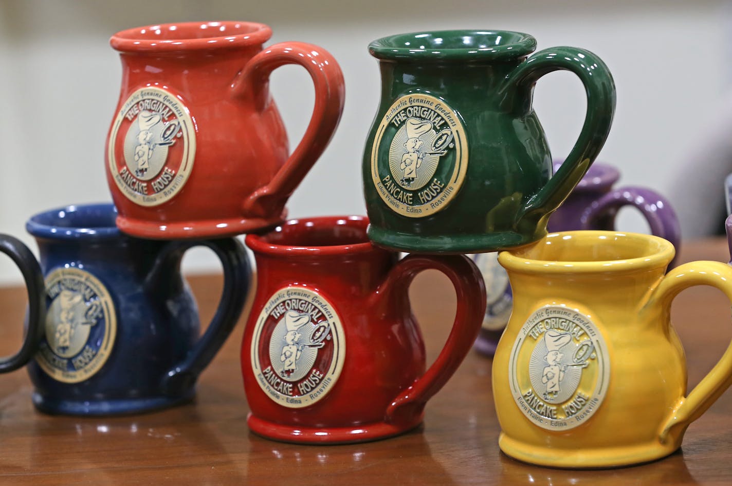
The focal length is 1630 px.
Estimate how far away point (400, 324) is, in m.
0.794
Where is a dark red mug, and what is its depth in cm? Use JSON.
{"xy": [345, 333], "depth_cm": 77.9}
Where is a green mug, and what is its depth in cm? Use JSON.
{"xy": [473, 140], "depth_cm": 74.4}
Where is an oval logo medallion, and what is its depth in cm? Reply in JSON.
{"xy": [559, 368], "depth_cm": 72.4}
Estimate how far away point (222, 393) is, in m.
0.865
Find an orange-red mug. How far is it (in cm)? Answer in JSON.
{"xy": [209, 129], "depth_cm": 81.3}
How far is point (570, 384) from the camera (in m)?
0.722
